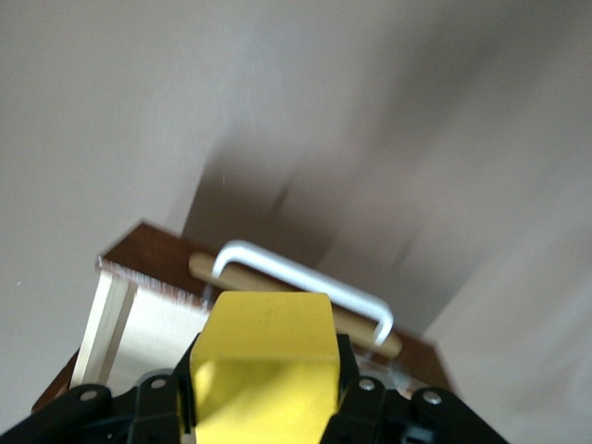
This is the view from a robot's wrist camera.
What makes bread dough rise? Yeast
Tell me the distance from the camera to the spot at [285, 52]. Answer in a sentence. I'd say 14.1 inches.
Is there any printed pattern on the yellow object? No, its surface is plain yellow with no printed pattern.
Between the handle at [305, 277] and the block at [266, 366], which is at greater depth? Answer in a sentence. The handle is further away.
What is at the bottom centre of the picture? It is a yellow block with rounded edges.
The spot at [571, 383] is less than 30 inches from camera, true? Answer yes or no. yes
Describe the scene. A yellow block sits between the black fingers of a gripper. Behind it is a dark brown wooden structure with a white bar and a light wooden rod, set against a plain greyish wall. The background is a bit blurry, and soft shadows fall across the wall.
